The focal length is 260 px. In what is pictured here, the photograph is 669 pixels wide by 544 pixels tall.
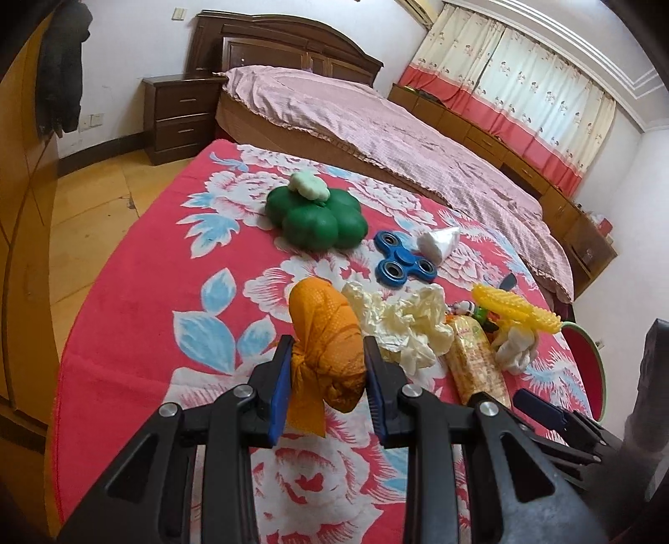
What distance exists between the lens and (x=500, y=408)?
0.061 m

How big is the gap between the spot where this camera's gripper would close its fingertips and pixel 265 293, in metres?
0.065

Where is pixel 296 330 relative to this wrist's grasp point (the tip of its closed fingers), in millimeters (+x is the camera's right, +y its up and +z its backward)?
(-15, 11, 20)

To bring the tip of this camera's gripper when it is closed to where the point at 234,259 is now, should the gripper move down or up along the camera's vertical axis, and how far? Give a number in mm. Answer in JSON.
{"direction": "up", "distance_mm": 48}

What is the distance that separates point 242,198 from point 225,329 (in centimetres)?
14.5

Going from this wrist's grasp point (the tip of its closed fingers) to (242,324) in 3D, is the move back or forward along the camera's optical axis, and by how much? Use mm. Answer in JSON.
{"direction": "forward", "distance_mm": 20}

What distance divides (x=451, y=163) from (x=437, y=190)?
483 mm

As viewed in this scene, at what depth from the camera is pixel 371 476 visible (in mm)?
109

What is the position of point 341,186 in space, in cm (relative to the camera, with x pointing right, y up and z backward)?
(1.3, 11.6, -31.7)

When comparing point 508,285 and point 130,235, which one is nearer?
point 130,235

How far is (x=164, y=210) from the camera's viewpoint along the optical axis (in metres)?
0.192

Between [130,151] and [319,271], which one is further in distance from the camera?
[130,151]

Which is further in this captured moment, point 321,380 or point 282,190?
point 282,190

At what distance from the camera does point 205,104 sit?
3.574 ft

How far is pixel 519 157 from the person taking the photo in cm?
208.3

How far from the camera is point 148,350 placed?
0.382ft

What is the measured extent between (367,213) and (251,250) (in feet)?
0.495

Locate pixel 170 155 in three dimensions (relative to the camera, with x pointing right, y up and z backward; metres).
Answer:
(-0.938, 0.705, -1.162)

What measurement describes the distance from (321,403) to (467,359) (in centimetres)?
12.1

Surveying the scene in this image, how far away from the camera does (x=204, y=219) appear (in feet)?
0.655

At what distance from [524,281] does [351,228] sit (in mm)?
333

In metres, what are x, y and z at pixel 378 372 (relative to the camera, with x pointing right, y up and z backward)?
(0.017, -0.035, -0.089)

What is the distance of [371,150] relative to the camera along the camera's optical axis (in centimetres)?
81.0

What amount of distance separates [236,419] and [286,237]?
0.164m

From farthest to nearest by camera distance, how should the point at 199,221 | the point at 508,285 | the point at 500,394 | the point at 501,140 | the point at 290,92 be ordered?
the point at 501,140
the point at 290,92
the point at 508,285
the point at 199,221
the point at 500,394

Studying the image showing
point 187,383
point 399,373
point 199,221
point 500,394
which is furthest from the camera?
point 199,221

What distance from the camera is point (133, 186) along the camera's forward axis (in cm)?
97.4
